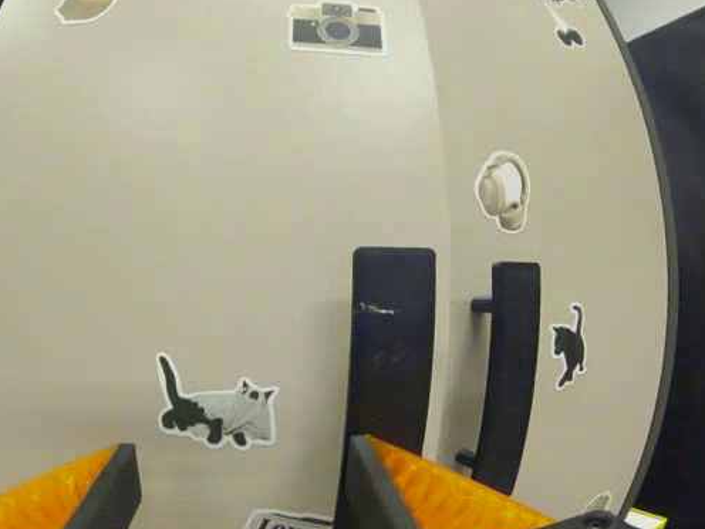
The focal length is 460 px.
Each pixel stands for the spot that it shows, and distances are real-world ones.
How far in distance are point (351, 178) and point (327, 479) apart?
0.547ft

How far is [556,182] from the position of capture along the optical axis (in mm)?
267

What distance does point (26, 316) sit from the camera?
164 mm

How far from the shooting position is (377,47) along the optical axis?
0.235 metres

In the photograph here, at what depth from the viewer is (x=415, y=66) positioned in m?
0.241

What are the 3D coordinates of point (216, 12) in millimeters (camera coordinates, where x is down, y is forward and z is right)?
(-160, 209, -68)

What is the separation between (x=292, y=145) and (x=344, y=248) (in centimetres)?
6.1

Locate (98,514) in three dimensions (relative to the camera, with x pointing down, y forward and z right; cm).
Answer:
(7.9, 9.1, -6.2)

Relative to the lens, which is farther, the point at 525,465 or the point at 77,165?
the point at 525,465

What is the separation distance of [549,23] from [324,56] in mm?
214

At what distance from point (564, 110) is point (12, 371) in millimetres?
374

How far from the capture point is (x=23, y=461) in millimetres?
155

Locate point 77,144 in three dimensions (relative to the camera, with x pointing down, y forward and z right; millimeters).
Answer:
(-65, 178, -127)

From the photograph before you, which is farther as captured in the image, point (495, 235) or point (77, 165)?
point (495, 235)

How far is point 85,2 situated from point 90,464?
10.47 inches

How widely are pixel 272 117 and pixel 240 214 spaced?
58mm

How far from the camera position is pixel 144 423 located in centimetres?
17.6

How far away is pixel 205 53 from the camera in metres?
0.203

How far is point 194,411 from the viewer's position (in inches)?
7.19

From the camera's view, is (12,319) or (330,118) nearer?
(12,319)

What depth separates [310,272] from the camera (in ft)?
0.677
